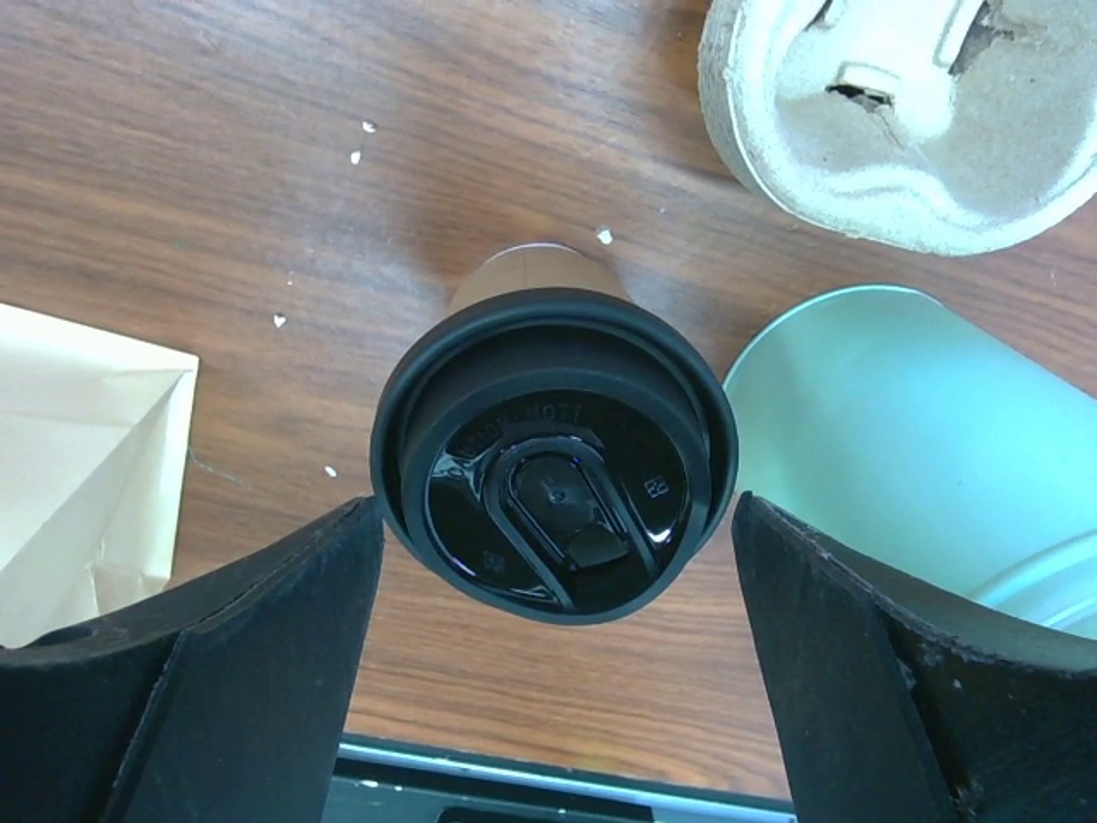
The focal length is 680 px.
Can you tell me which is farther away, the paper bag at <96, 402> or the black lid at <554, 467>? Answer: the paper bag
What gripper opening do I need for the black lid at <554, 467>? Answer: 71mm
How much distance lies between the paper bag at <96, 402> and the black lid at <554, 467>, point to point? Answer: 165mm
